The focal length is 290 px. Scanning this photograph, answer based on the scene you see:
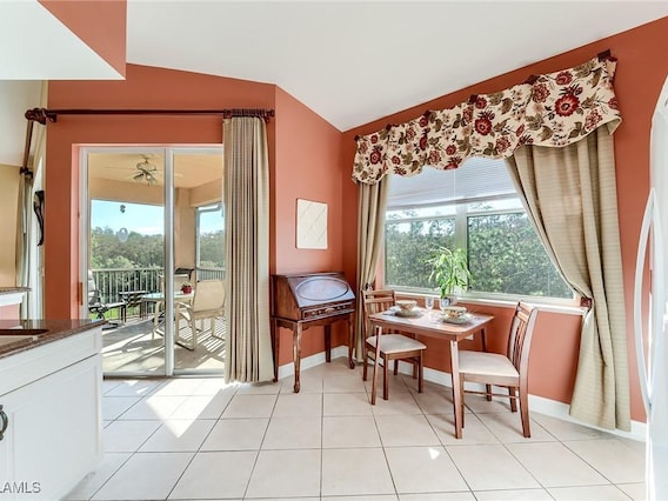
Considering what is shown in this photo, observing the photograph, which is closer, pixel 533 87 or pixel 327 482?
pixel 327 482

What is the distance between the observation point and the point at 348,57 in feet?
7.85

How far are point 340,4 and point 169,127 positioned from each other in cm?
199

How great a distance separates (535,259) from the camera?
243 cm

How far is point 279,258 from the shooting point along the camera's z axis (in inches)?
118

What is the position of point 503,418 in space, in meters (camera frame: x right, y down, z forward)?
(1.31, 1.29, 2.22)

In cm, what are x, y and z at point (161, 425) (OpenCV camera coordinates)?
(-129, 131, 216)

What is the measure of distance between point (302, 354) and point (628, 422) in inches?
105

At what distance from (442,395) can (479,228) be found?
1.58m

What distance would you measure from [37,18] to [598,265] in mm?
3368

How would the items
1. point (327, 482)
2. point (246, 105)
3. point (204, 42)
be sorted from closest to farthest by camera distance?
point (327, 482)
point (204, 42)
point (246, 105)

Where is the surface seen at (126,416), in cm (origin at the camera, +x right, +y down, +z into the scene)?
(-163, 131, 227)

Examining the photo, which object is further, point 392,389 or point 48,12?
point 392,389

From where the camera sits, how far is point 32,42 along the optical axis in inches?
53.7

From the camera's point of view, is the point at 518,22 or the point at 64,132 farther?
the point at 64,132

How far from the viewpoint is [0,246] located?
171 inches

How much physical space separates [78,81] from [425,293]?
407 cm

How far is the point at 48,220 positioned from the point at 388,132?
3543mm

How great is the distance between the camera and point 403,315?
2536 millimetres

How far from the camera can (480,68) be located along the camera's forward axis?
94.7 inches

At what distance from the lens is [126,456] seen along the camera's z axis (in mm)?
1820

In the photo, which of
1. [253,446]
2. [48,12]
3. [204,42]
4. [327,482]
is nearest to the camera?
[48,12]

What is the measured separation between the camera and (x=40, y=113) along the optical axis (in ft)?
9.05
